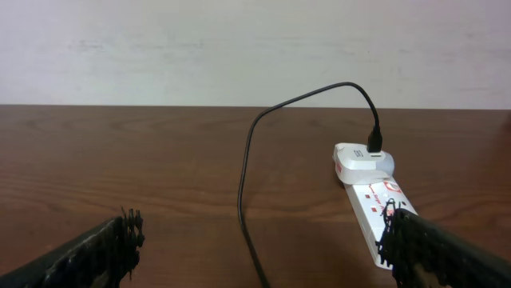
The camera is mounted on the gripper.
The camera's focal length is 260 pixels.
- What's the approach-axis offset to the white adapter seen at column 364, row 168 from the fingertips? Roughly is fine.
- Approx. 21 cm.
- Give the lateral move that would center the gripper on the white adapter seen at column 364, row 168. Roughly is fine.
- 14 cm right.
